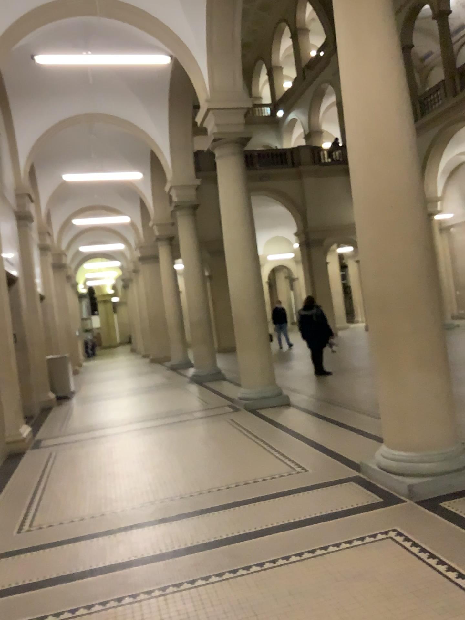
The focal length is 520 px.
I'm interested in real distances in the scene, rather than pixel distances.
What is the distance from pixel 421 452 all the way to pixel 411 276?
1317 mm

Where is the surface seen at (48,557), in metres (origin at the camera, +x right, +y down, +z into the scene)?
(-1.19, 1.65, 3.36)

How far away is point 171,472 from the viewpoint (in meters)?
4.86

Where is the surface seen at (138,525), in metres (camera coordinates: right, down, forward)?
(-0.67, 1.59, 3.70)

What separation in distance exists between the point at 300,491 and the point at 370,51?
11.2 feet

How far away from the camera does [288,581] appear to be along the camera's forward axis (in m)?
2.74

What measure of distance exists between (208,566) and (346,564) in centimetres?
79

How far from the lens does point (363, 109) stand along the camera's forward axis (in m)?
3.93

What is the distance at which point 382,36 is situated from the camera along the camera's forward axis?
156 inches

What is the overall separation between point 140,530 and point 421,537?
73.0 inches

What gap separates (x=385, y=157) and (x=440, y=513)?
2.50 m

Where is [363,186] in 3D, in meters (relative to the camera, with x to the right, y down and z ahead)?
(1.01, -0.89, 3.95)

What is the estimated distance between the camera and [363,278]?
3.94m

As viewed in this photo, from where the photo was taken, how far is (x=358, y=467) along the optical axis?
437 cm

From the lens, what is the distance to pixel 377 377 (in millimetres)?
3963

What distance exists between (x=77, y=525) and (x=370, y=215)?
125 inches

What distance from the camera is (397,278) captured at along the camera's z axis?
3.89 metres

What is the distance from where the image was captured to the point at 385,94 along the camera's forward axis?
12.8 feet
